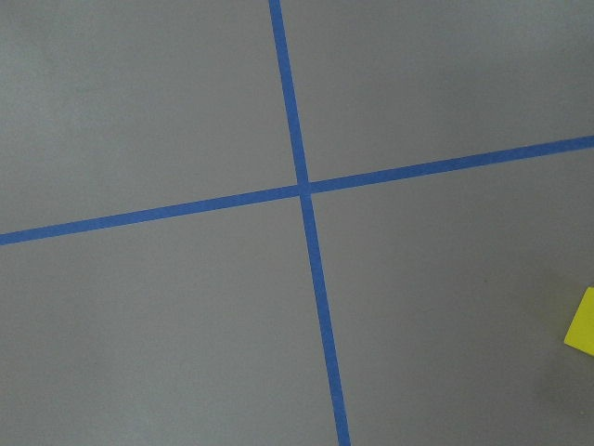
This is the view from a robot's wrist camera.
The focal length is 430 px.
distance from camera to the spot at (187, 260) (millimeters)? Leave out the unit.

384

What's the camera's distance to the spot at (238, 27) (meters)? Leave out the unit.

0.39

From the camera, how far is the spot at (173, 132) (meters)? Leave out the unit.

0.39

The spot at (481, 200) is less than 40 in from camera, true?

Yes.

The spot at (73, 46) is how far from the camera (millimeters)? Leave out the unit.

400

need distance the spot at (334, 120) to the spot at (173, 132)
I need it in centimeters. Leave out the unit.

15

